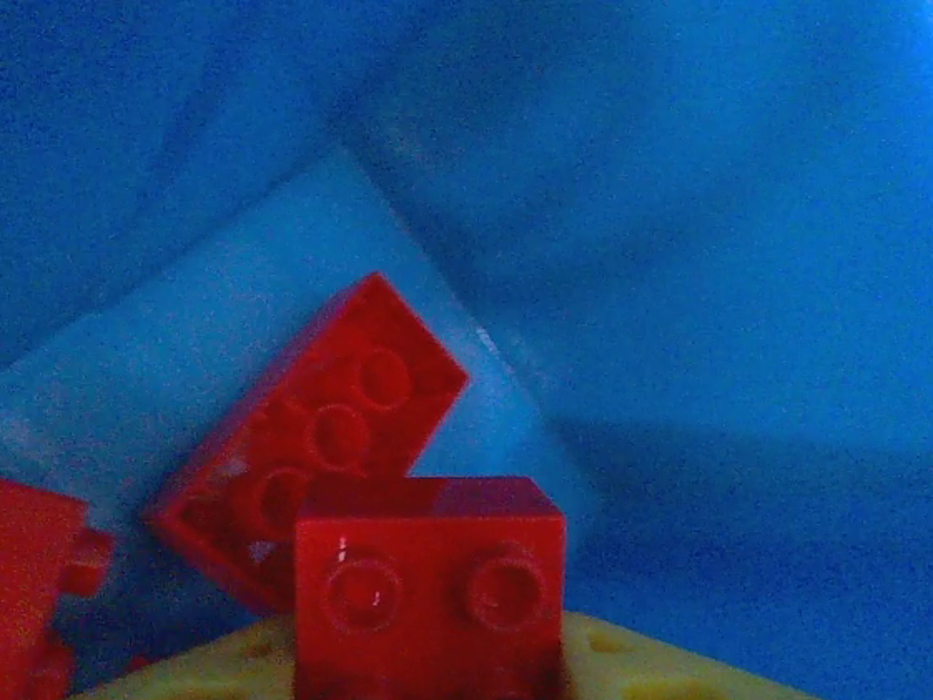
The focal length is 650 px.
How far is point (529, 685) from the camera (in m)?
0.076
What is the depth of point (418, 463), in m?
0.159
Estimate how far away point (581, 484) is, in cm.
18.4
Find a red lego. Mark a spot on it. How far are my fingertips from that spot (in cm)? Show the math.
Where the fingertips would meet: pixel (427, 647), depth: about 9.3 cm
Red lego: pixel (433, 577), depth: about 7.5 cm
Forward = object depth - fingertip depth = 7.5 - 9.3 = -1.8 cm
Right of the fingertips: about 0.0 cm
Down from the fingertips: about -1.5 cm
Distance = sqrt(forward^2 + right^2 + down^2) = sqrt((-1.8)^2 + 0.0^2 + (-1.5)^2) = 2.3 cm
